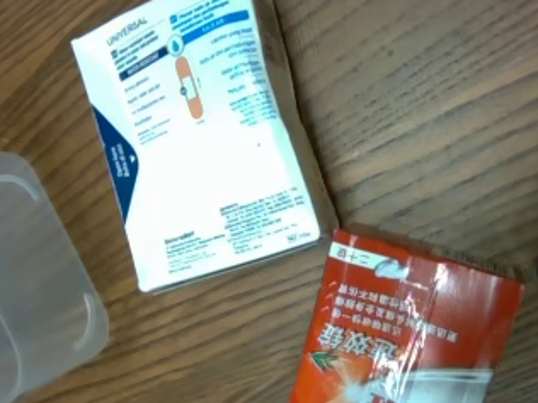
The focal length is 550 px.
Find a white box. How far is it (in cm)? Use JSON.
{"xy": [225, 206], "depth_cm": 21.1}
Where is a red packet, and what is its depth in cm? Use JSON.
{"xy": [416, 313], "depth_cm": 20.2}
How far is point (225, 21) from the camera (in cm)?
20.1
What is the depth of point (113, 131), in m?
0.225
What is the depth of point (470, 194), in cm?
22.1
